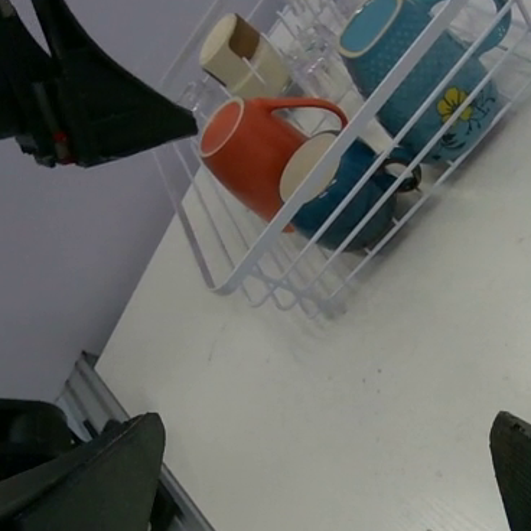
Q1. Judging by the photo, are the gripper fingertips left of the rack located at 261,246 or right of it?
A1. right

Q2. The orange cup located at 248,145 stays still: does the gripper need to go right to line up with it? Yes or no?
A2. no

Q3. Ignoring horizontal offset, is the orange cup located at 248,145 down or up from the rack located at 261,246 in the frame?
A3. up

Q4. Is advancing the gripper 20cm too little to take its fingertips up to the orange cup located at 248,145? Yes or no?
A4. yes

